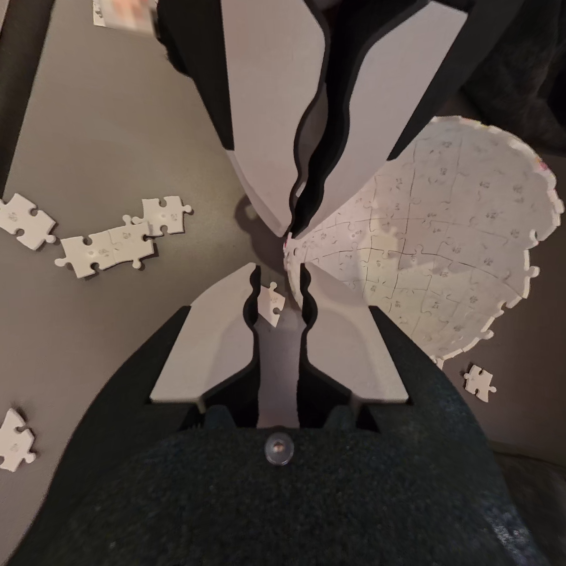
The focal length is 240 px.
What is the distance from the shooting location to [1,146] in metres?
0.16

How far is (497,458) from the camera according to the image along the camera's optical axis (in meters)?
0.23

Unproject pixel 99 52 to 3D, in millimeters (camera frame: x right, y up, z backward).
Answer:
(-131, 164, -169)

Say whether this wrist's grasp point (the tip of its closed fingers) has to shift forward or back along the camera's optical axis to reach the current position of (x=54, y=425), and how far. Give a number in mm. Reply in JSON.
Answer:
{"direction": "forward", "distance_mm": 25}

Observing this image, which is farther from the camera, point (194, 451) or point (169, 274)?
point (169, 274)

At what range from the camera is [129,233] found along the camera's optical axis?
0.17 meters

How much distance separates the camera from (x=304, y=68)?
65 millimetres

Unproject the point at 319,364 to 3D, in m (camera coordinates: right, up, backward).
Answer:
(0.011, -0.024, -0.071)

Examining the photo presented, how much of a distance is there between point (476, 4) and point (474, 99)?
0.23m

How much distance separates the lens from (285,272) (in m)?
0.20

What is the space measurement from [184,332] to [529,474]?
0.33 m

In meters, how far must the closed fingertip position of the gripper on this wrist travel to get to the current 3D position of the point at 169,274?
0.09

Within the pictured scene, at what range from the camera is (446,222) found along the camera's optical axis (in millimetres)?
157

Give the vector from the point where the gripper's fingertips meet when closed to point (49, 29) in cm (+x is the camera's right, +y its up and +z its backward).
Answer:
(-15.9, 16.4, -2.0)

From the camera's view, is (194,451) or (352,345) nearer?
(194,451)

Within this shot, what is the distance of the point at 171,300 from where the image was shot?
0.596ft

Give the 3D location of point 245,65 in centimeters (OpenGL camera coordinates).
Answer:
(-1.0, 5.8, -6.3)

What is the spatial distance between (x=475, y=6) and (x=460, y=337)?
132mm

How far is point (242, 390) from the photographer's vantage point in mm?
71

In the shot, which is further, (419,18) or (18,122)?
(18,122)

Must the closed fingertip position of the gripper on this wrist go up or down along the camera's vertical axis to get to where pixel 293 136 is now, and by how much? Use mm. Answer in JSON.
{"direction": "up", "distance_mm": 40}

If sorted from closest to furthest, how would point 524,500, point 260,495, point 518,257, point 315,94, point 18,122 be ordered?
1. point 260,495
2. point 315,94
3. point 518,257
4. point 18,122
5. point 524,500

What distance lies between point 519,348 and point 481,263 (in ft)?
0.60

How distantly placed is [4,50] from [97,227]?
0.13 metres

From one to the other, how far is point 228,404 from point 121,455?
0.03 metres

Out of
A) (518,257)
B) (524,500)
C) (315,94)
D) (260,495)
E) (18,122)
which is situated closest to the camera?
(260,495)

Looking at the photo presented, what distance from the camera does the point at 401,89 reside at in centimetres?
7.3
